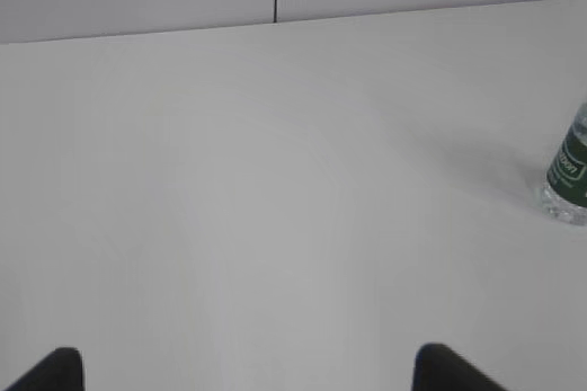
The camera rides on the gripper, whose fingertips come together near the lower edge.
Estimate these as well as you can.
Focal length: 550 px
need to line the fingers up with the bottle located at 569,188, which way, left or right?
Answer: The bottle located at 569,188 lies to the gripper's right.
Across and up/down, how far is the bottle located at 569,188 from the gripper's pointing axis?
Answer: You'd move 25.4 centimetres to the right and 5.4 centimetres down.
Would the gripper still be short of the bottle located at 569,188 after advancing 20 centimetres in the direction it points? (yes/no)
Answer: yes
